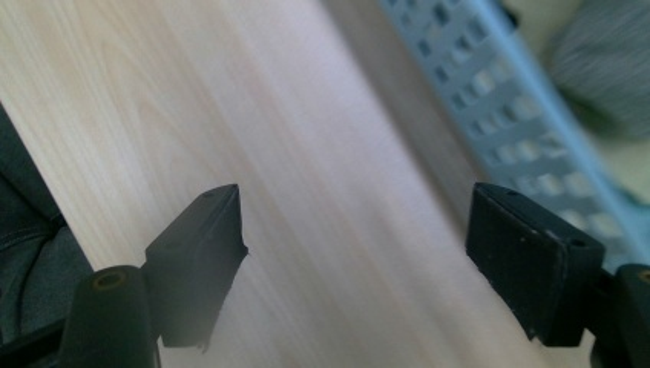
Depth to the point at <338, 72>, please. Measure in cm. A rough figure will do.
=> 18cm.
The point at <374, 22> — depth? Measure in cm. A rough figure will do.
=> 18cm.
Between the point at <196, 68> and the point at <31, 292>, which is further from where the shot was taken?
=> The point at <31, 292>.
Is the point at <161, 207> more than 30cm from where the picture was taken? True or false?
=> False.
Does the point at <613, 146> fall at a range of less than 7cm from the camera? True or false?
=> False.
